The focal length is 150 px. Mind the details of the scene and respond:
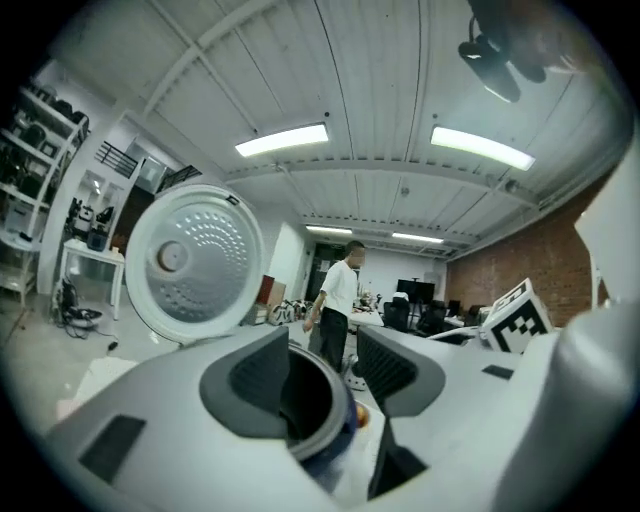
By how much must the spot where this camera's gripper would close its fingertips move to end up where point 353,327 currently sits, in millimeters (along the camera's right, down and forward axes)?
(764, 1821, 3466)

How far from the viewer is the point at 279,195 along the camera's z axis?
3309 millimetres

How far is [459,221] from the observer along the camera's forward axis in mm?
2490

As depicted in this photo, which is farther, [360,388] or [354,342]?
[354,342]

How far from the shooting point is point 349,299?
1368 mm

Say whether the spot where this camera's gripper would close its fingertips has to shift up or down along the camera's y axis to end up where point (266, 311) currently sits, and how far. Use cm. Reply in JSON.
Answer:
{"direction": "down", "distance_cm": 114.4}

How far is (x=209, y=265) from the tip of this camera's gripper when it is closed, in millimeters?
233

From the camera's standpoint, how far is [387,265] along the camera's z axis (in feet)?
14.93

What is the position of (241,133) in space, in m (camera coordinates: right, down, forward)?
(-1.167, -1.727, 1.660)

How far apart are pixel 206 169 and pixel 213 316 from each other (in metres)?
3.32

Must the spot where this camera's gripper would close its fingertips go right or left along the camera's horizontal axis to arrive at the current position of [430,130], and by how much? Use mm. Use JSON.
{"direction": "right", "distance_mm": 1186}

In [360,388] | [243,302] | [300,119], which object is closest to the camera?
[243,302]

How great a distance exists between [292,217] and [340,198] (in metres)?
1.44

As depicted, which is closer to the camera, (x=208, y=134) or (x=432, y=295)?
(x=208, y=134)

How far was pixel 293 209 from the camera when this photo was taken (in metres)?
3.83

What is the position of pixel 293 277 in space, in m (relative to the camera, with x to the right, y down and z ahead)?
(-0.866, 0.690, 4.333)

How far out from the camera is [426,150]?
1.45 metres

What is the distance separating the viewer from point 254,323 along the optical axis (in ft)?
8.48

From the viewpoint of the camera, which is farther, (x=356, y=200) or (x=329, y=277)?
(x=356, y=200)

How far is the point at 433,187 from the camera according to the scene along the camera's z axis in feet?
6.64

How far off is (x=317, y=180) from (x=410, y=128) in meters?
1.72

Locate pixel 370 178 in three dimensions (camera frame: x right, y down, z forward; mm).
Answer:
(776, -1240, 2265)

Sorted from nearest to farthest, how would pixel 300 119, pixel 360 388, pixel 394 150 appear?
1. pixel 360 388
2. pixel 300 119
3. pixel 394 150

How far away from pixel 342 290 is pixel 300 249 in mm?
3314

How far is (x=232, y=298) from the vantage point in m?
0.28

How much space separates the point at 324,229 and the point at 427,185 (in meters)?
2.41

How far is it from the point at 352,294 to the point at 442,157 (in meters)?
2.07
